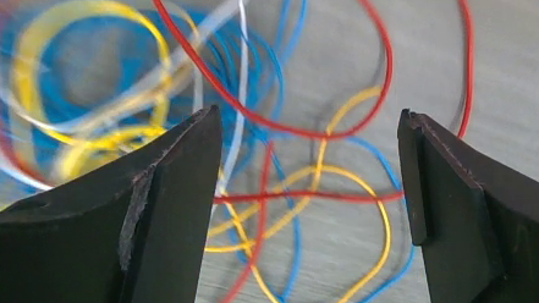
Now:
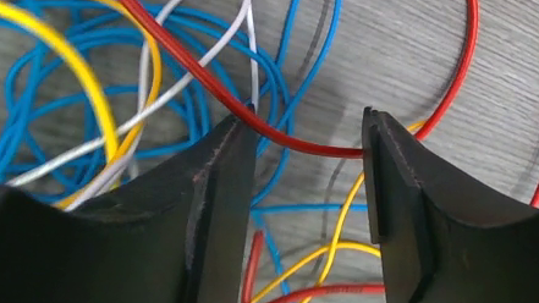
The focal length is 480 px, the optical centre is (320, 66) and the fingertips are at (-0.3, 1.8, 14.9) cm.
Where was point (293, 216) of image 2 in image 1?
[288, 143]
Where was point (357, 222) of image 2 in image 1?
[335, 154]
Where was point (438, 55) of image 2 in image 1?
[381, 38]
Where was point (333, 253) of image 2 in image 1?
[319, 173]
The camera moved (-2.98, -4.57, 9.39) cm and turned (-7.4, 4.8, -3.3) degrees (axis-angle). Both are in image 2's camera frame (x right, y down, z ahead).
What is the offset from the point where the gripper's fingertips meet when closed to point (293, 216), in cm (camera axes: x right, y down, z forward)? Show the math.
Match in image 1: (288, 143)
Lens distortion: small
With the camera's turn undone = (288, 143) rotated by (7.4, -4.8, 3.3) degrees = (245, 78)
Parallax in y = 78 - 216 = -138 px
Pixels from centre = 78 - 66 = 12 px
Depth = (focal length * move down - pixels from centre * move ahead) / parallax = (480 * (-4.57) - 12 * 9.39) / (-138) = (-2193.6 - 112.68) / (-138) = -2306.28 / (-138) = 16.7 cm
Right of the camera = (x - centre x) * depth / focal length = (293 - 320) * 16.7 / 480 = -0.9 cm
Down from the camera = (y - centre y) * depth / focal length = (216 - 66) * 16.7 / 480 = 5.2 cm
Offset = (right, down, depth) - fingertips = (-0.9, 5.2, 16.7) - (-0.3, 1.8, 14.9) = (-0.6, 3.4, 1.8) cm
Between the fingers? no
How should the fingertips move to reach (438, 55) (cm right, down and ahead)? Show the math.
Match in image 1: (381, 38)
Lens distortion: small
With the camera's turn undone = (381, 38) rotated by (7.4, -4.8, 3.3) degrees = (344, -22)
Parallax in x = 344 - 438 = -94 px
Pixels from centre = 344 - 320 = 24 px
Depth = (focal length * move right - pixels from centre * move ahead) / parallax = (480 * (-2.98) - 24 * 9.39) / (-94) = (-1430.4 - 225.36) / (-94) = -1655.76 / (-94) = 17.6 cm
Right of the camera = (x - centre x) * depth / focal length = (438 - 320) * 17.6 / 480 = 4.3 cm
Down from the camera = (y - centre y) * depth / focal length = (55 - 66) * 17.6 / 480 = -0.4 cm
Offset = (right, down, depth) - fingertips = (4.3, -0.4, 17.6) - (-0.3, 1.8, 14.9) = (4.6, -2.2, 2.7) cm
Between the fingers? no
